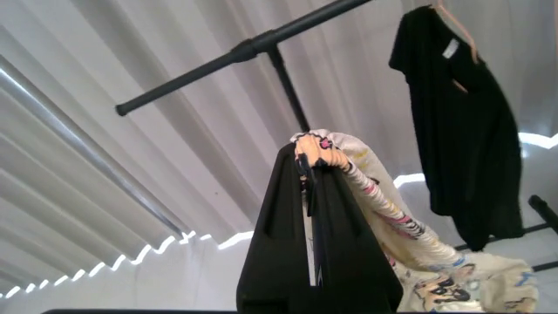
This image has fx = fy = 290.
Find the difference in distance from the camera, the spot at pixel (203, 241) versus the spot at pixel (499, 167). Tell me briefly.
1.10 m behind.
Find the difference in distance from the camera, the spot at pixel (44, 275) versus the spot at pixel (61, 45). Tell me briefly.
1.00 m behind.
Find the difference in distance from the camera, the spot at pixel (234, 228) versus the spot at pixel (321, 114). Tell me briefly.
0.48 m behind.
